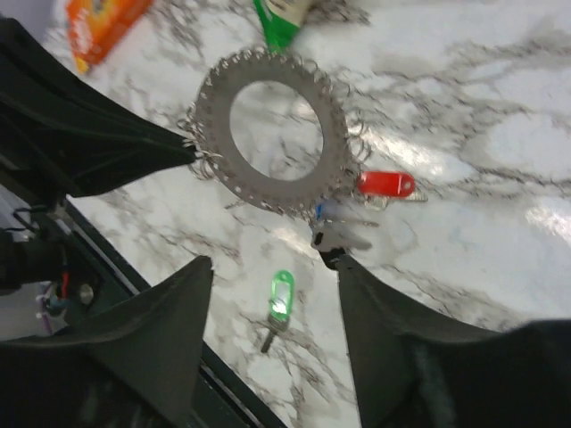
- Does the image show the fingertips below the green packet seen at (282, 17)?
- yes
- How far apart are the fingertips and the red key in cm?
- ~16.6 cm
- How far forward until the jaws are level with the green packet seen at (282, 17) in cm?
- ~26.7 cm
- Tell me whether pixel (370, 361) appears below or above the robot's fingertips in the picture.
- below
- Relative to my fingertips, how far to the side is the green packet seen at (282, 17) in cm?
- 0.3 cm to the right
